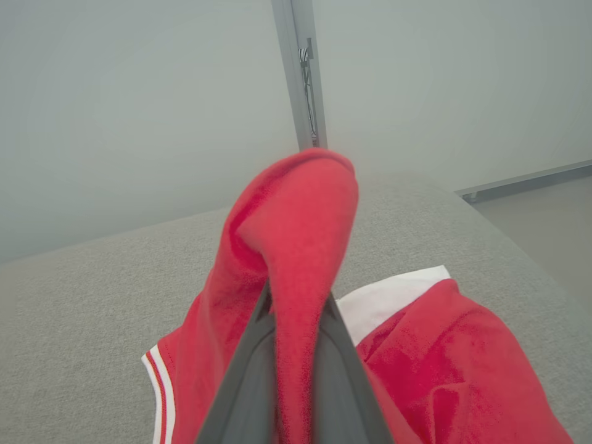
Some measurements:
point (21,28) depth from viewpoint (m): 0.438
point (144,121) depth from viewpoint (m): 0.565
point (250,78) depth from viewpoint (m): 0.564
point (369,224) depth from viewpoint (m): 0.356
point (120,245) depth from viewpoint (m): 0.383
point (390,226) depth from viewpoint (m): 0.348
